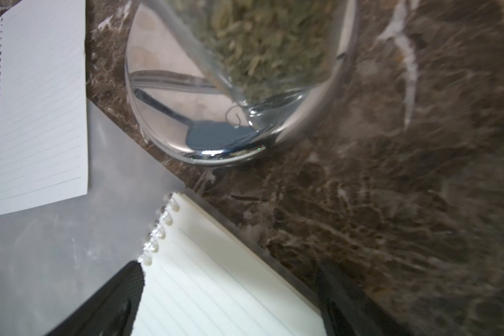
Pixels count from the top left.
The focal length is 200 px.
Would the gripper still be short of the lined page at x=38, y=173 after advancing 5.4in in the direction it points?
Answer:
no
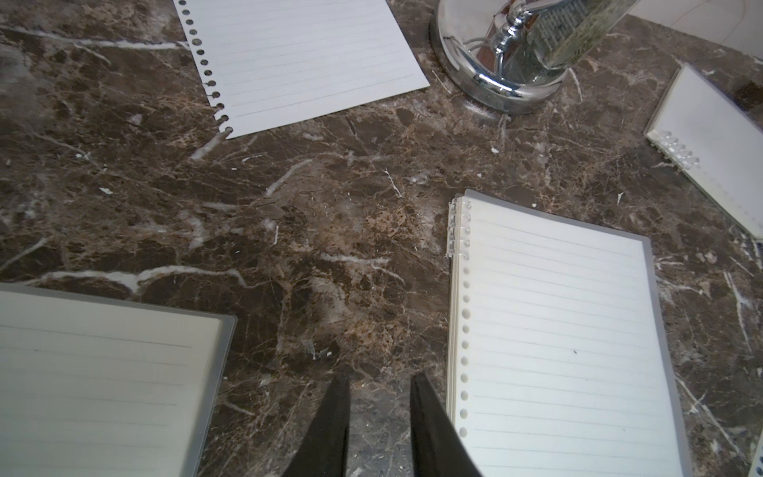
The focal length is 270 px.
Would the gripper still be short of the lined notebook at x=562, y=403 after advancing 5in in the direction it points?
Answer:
no
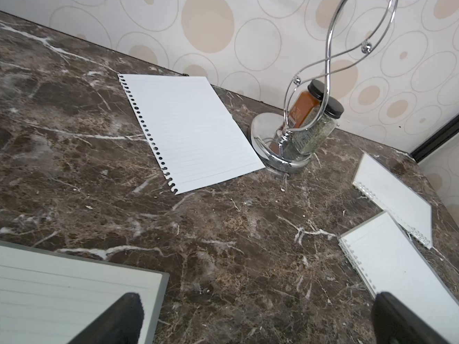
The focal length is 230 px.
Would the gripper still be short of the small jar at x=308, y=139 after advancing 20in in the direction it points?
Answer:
no
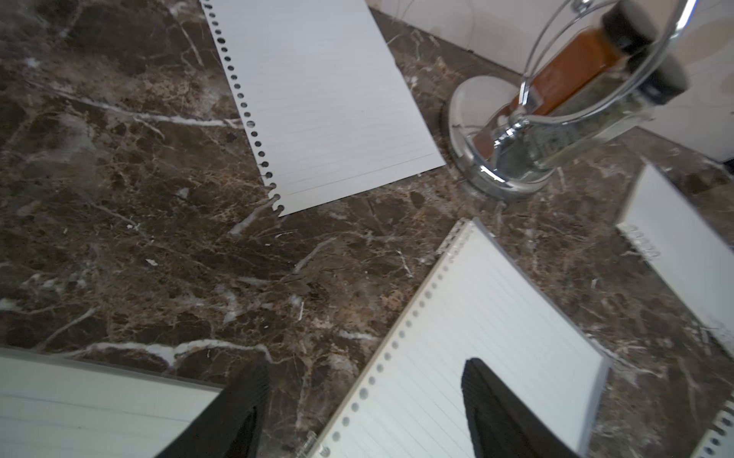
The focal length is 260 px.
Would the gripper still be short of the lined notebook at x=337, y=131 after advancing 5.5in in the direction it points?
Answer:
yes
